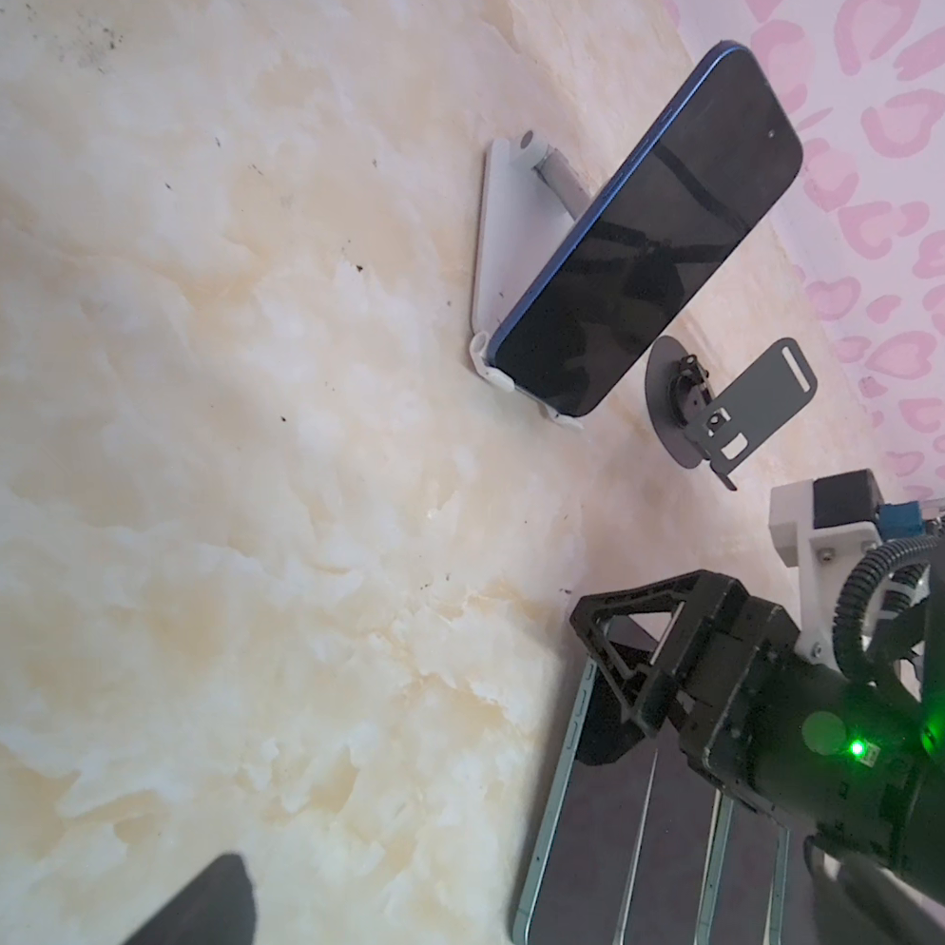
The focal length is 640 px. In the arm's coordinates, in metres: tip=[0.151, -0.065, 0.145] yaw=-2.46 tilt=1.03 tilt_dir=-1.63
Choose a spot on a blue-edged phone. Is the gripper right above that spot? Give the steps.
Blue-edged phone: pixel (713, 164)
Going straight down, the gripper lands at: (162, 795)
Offset right in the image ~ 0.138 m
Offset up in the image ~ 0.219 m
Image right, in the arm's axes = (cos(yaw), sin(yaw)) = (cos(-2.46), sin(-2.46)) = (-0.777, -0.630)
Image up, in the arm's axes = (-sin(yaw), cos(yaw)) = (0.630, -0.777)
Move = offset right * image right + offset up * image up = 0.138 * (-0.777, -0.630) + 0.219 * (0.630, -0.777) = (0.031, -0.257) m
Goal = tip + move = (0.151, -0.065) + (0.031, -0.257) = (0.182, -0.322) m
Length of the move = sqrt(0.031**2 + (-0.257)**2) = 0.259 m
Lined up (within 0.02 m)? 0.259 >= 0.02, so no
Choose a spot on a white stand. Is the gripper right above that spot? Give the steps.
White stand: pixel (535, 197)
Going straight down, the gripper lands at: (162, 795)
Offset right in the image ~ 0.147 m
Offset up in the image ~ 0.264 m
Image right, in the arm's axes = (cos(yaw), sin(yaw)) = (cos(-2.46), sin(-2.46)) = (-0.777, -0.630)
Image up, in the arm's axes = (-sin(yaw), cos(yaw)) = (0.630, -0.777)
Move = offset right * image right + offset up * image up = 0.147 * (-0.777, -0.630) + 0.264 * (0.630, -0.777) = (0.052, -0.298) m
Goal = tip + move = (0.151, -0.065) + (0.052, -0.298) = (0.203, -0.363) m
Length of the move = sqrt(0.052**2 + (-0.298)**2) = 0.303 m
Lined up (within 0.02 m)? 0.303 >= 0.02, so no
